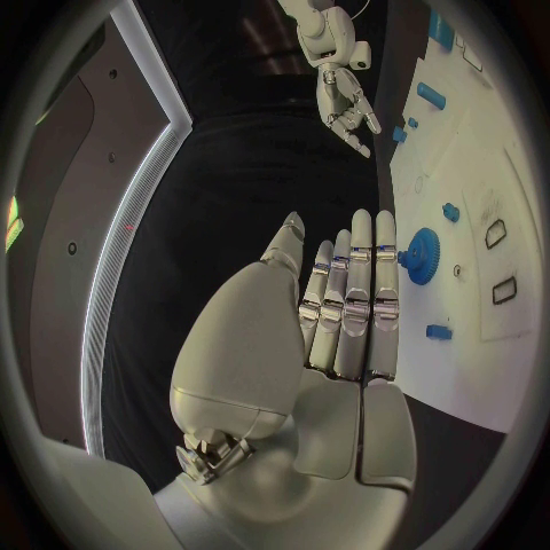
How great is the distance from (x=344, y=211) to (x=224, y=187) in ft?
1.97

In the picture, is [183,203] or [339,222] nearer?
[339,222]

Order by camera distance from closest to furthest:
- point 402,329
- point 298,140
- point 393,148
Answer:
point 402,329 < point 393,148 < point 298,140

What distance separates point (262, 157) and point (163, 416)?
1200mm

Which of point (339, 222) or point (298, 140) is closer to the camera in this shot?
point (339, 222)

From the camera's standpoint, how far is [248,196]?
693 millimetres

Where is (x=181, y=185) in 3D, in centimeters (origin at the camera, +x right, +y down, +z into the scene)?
(-62.9, -47.0, 82.6)

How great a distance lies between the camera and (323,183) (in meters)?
0.64

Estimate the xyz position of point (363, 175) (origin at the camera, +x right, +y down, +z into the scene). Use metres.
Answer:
(0.405, -0.380, 0.618)

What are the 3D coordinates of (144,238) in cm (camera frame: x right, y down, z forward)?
(-89.0, -19.6, 79.5)

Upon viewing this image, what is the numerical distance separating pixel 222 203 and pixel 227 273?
30.0 centimetres

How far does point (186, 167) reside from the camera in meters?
0.86

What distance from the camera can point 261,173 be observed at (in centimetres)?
71.1

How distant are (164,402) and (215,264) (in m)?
0.62

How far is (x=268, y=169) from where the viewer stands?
0.71 m

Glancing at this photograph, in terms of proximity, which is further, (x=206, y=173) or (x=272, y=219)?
(x=206, y=173)

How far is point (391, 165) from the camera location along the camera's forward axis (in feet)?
0.92

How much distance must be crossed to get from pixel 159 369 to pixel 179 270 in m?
0.42

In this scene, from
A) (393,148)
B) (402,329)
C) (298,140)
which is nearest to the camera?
(402,329)

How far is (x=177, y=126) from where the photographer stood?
2.891 ft

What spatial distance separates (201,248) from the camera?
26.73 inches

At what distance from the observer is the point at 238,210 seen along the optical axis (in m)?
0.68

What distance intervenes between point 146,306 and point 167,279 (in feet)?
0.70
